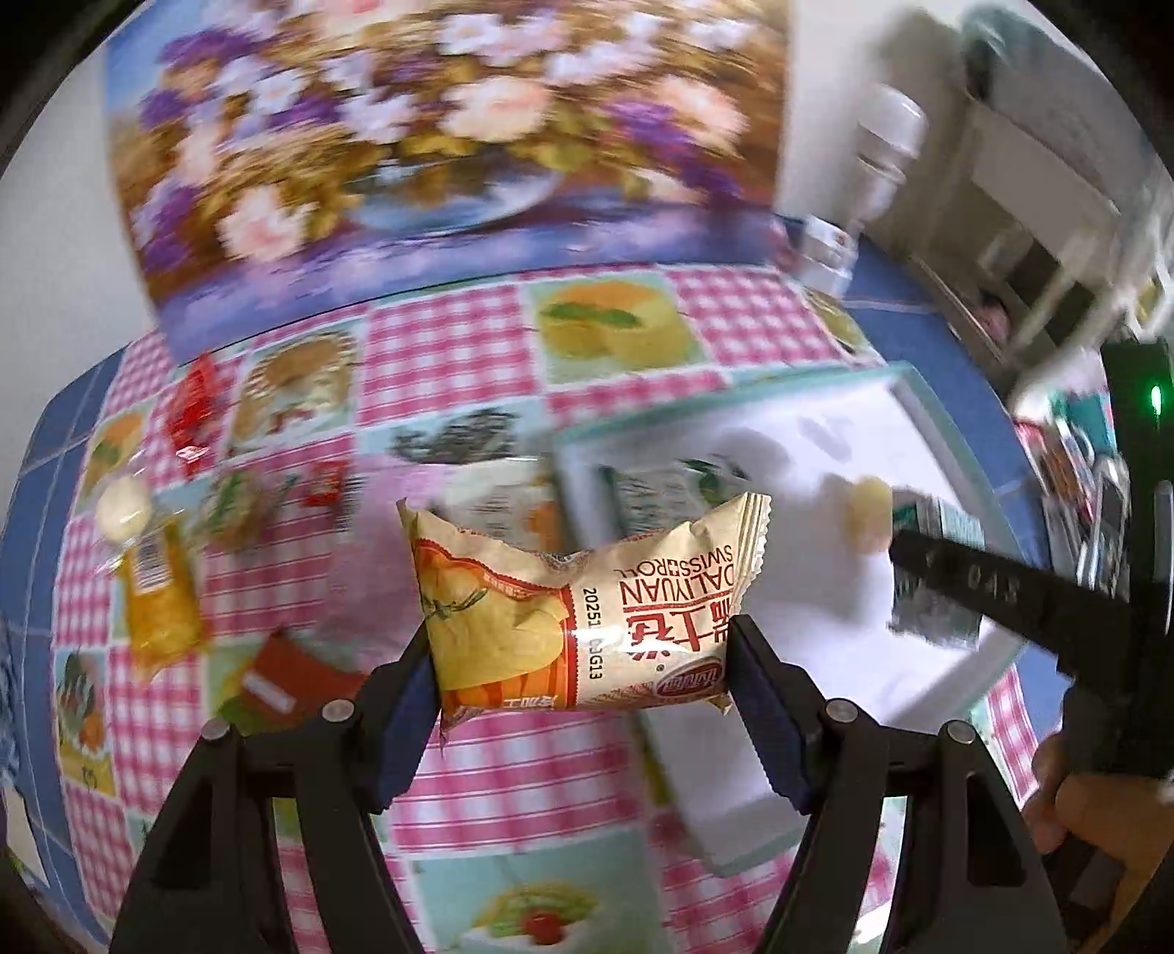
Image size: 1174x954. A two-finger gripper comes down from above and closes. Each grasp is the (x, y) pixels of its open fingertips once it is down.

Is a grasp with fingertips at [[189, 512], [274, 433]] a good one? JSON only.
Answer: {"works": false, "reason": "misses"}

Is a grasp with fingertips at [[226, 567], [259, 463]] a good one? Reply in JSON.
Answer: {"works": true}

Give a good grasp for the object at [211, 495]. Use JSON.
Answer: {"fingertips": [[214, 566], [275, 467]]}

